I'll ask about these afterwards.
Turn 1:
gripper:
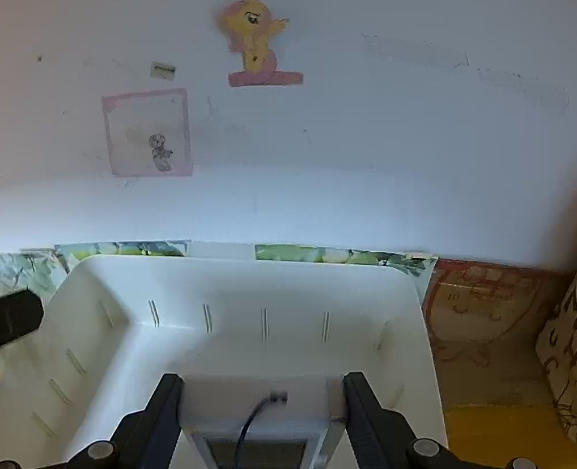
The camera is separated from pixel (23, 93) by two hundred twenty-two millimetres.
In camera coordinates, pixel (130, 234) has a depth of two hundred ninety-two millimetres.
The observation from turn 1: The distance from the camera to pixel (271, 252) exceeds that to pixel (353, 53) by eighty-two millimetres.
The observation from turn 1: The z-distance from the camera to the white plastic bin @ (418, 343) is two hundred twenty-three millimetres.
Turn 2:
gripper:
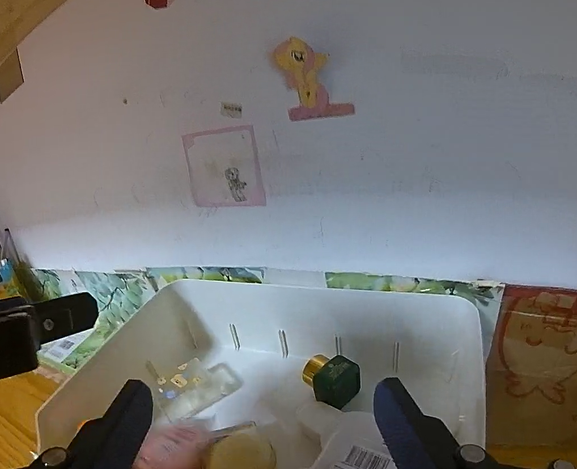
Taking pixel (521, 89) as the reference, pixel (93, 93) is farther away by one hundred seventeen millimetres.
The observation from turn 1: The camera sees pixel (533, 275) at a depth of two hundred eighty-two millimetres.
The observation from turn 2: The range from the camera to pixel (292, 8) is two hundred nineteen millimetres.
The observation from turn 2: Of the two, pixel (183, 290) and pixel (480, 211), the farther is pixel (183, 290).
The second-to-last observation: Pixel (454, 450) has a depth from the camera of two hundred twenty-five millimetres.
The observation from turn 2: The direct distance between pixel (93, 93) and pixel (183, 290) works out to two hundred thirty-eight millimetres.
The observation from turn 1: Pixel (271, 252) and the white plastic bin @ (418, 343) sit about one hundred thirty-nine millimetres from each other.
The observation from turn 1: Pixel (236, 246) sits two hundred ninety-two millimetres from the camera.
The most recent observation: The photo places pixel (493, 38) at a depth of one hundred eighty-one millimetres.
